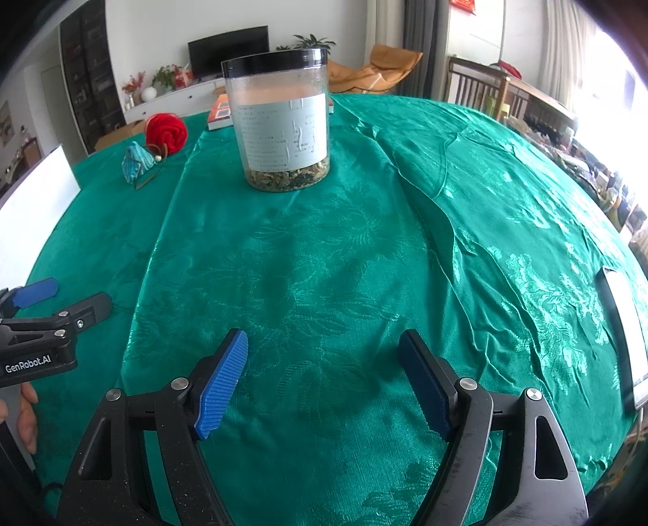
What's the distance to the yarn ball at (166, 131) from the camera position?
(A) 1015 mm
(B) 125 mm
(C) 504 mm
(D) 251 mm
D
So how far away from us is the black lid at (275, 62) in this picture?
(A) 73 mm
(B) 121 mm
B
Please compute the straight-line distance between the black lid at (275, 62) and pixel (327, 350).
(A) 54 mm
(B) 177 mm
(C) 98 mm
B
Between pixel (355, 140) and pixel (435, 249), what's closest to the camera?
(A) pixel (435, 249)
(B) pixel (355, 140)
A
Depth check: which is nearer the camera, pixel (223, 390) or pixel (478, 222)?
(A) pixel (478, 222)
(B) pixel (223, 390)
B
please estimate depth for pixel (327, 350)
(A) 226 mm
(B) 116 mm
B
